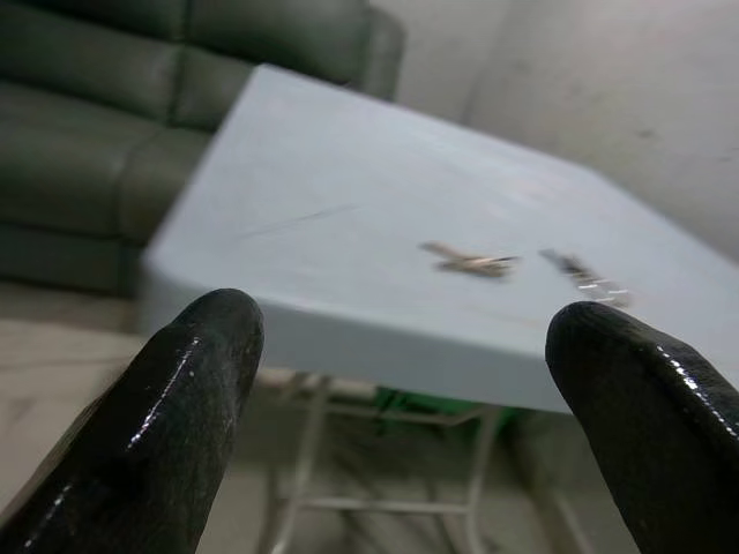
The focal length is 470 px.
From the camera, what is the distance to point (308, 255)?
294mm

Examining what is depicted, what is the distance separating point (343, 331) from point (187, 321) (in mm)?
171

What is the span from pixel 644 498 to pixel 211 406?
2.69 inches

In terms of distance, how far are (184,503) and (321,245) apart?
9.97 inches

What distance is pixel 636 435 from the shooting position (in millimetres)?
73

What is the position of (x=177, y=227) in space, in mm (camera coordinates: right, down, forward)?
(-116, -29, 272)

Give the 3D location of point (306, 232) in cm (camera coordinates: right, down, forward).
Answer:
(-4.8, -3.1, 32.2)

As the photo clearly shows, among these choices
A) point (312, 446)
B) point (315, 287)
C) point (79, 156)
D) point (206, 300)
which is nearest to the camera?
point (206, 300)

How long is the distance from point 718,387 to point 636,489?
0.021 m

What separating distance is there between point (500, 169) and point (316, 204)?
44.7cm

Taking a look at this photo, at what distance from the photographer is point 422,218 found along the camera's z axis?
16.50 inches

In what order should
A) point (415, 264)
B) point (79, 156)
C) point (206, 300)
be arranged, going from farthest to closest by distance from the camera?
point (79, 156)
point (415, 264)
point (206, 300)

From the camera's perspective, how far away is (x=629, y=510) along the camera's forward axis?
76mm

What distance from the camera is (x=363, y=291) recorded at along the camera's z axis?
0.277 meters

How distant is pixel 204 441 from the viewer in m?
0.071

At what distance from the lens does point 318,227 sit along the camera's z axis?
336 mm

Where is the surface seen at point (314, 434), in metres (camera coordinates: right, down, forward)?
(-0.101, 0.257, 0.768)

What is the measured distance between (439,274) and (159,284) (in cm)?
18.1

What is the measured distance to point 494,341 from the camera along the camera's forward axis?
0.276 m

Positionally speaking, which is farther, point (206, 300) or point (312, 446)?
point (312, 446)

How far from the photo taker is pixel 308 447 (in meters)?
0.767

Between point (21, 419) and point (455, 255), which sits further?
point (21, 419)

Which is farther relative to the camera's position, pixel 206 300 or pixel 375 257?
pixel 375 257
